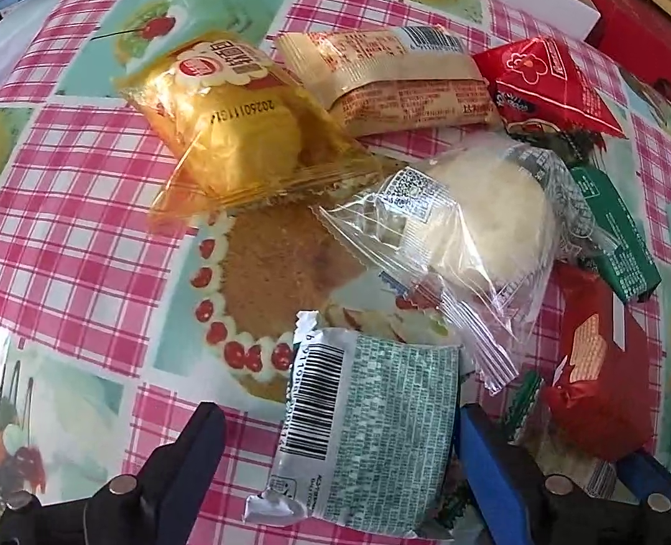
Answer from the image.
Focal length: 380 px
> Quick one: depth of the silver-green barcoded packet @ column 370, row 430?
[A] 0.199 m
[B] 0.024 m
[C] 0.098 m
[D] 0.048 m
[C]
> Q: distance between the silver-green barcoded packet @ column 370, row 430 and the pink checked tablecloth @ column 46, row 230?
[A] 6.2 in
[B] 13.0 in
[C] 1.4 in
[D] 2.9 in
[A]
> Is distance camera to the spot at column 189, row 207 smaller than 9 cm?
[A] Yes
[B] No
[B]
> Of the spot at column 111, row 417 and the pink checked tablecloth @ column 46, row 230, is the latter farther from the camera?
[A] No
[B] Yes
[B]
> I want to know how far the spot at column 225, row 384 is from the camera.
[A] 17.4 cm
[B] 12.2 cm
[B]
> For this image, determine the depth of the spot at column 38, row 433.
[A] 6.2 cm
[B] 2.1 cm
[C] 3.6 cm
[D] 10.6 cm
[D]
